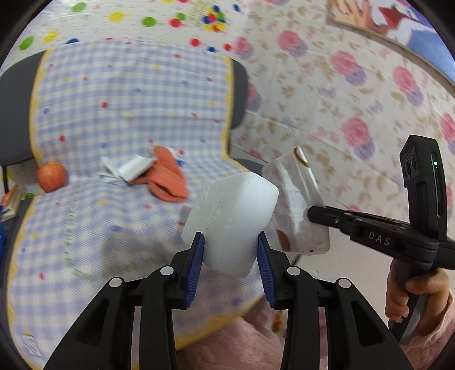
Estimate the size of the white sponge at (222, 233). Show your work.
Actual span ≈ 7.1 cm
Edge pixels: (209, 267), (248, 172)
Span in the image = sqrt((248 - 209)^2 + (267 - 172)^2) = 103 px
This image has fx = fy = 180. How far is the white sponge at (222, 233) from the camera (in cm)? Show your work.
Depth = focal length * actual span / span in the image = 180 * 7.1 / 103 = 12.4 cm
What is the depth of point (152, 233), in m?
0.216
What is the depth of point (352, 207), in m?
0.561
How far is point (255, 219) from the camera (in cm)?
11.8
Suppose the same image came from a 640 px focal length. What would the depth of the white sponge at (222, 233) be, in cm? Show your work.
Depth = focal length * actual span / span in the image = 640 * 7.1 / 103 = 44.1 cm
